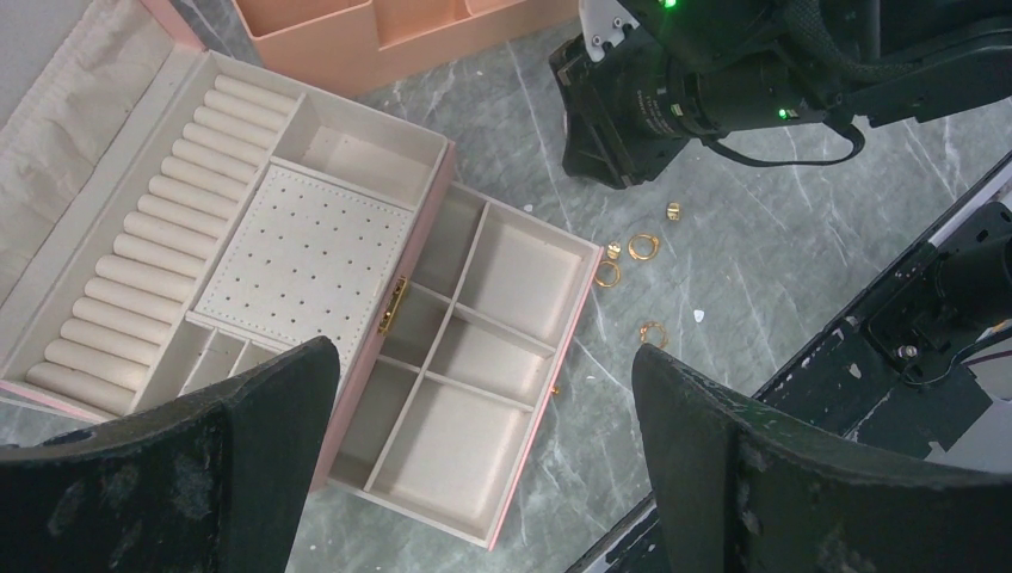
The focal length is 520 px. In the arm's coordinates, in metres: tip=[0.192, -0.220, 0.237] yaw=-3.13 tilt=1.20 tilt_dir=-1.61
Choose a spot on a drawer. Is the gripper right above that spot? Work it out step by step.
Drawer: pixel (437, 417)
Going straight down, the gripper lands at: (453, 411)
Gap right in the image ≈ -0.011 m
Gap up in the image ≈ -0.004 m
Image right, in the arm's axes = (cos(yaw), sin(yaw)) = (cos(-3.13), sin(-3.13)) = (-1.000, -0.012)
Image up, in the arm's axes = (-sin(yaw), cos(yaw)) = (0.012, -1.000)
Move = gap right * image right + gap up * image up = -0.011 * (-1.000, -0.012) + (-0.004) * (0.012, -1.000) = (0.011, 0.004) m
Goal = tip + move = (0.192, -0.220) + (0.011, 0.004) = (0.203, -0.216) m
Length of the move = sqrt(0.011^2 + 0.004^2) = 0.012 m
Lined up (within 0.02 m)? 0.012 < 0.02, so yes
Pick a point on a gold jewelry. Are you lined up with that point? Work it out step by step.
Gold jewelry: pixel (655, 241)
Going straight down, the gripper lands at: (453, 411)
Gap right in the image ≈ 0.156 m
Gap up in the image ≈ 0.137 m
Image right, in the arm's axes = (cos(yaw), sin(yaw)) = (cos(-3.13), sin(-3.13)) = (-1.000, -0.012)
Image up, in the arm's axes = (-sin(yaw), cos(yaw)) = (0.012, -1.000)
Move = gap right * image right + gap up * image up = 0.156 * (-1.000, -0.012) + 0.137 * (0.012, -1.000) = (-0.154, -0.139) m
Goal = tip + move = (0.192, -0.220) + (-0.154, -0.139) = (0.038, -0.359) m
Length of the move = sqrt((-0.154)^2 + (-0.139)^2) = 0.207 m
Lined up (within 0.02 m)? 0.207 >= 0.02, so no
